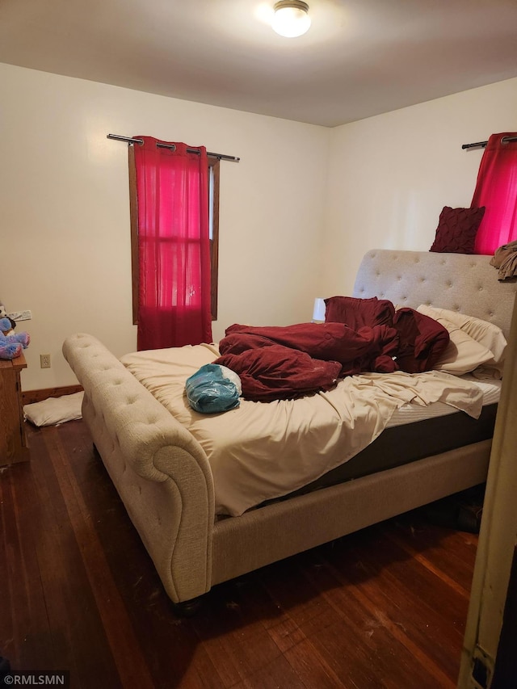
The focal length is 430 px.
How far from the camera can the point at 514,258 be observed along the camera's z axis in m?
2.60

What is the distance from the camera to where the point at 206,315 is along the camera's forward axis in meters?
3.86

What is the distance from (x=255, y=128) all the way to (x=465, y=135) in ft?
5.77

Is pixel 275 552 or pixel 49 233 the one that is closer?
pixel 275 552

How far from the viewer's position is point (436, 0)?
6.30ft

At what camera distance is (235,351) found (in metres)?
2.31

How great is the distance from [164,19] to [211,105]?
1492mm

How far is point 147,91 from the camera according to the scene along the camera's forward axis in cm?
335

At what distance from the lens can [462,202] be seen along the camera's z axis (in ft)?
10.5

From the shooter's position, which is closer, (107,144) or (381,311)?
(381,311)

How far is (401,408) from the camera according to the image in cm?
196

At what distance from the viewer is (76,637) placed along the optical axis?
4.83ft

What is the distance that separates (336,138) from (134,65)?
215 centimetres

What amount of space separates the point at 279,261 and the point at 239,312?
658 millimetres

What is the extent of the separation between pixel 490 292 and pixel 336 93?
6.05 feet

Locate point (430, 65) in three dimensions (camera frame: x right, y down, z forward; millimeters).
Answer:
(1049, -1703, 2650)

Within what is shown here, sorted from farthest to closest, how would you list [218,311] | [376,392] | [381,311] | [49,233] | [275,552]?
[218,311] > [49,233] > [381,311] > [376,392] > [275,552]

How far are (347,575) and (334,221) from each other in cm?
344

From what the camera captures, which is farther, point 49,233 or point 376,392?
point 49,233

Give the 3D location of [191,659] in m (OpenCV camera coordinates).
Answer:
(-0.22, 1.03, 1.42)

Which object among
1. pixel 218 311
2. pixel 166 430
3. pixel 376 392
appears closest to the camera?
pixel 166 430

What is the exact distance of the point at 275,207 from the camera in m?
4.18

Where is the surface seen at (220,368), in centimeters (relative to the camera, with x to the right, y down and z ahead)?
(-18, 11, 202)
